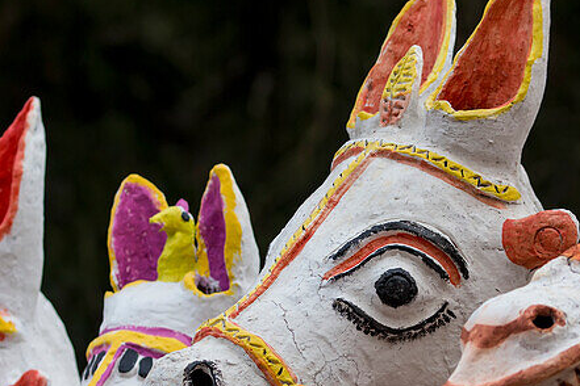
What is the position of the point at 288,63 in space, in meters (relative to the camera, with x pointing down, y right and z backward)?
(-0.66, -0.01, -8.91)

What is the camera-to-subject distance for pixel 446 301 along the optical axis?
109 inches

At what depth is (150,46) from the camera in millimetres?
9192

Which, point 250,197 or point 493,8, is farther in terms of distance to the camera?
point 250,197

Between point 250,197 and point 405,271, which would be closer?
point 405,271

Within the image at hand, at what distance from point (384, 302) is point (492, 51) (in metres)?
0.53

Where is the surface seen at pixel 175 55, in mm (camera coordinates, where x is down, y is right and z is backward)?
(-731, -608, -9274)

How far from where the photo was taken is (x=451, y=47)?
3125 millimetres

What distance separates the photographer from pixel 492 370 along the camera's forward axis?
84.8 inches

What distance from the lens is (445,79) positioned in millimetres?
2975

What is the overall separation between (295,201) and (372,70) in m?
4.50

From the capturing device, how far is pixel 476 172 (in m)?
2.88

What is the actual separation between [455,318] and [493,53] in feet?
1.64

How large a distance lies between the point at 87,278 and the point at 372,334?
5315 mm

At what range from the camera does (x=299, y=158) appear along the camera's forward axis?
8.17m

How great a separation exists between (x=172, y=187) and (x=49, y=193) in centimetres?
70

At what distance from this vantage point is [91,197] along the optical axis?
8.31m

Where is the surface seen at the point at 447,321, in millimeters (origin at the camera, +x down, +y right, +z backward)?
(205, 253, -2773)

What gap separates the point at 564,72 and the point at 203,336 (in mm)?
6294

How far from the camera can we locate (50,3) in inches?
348
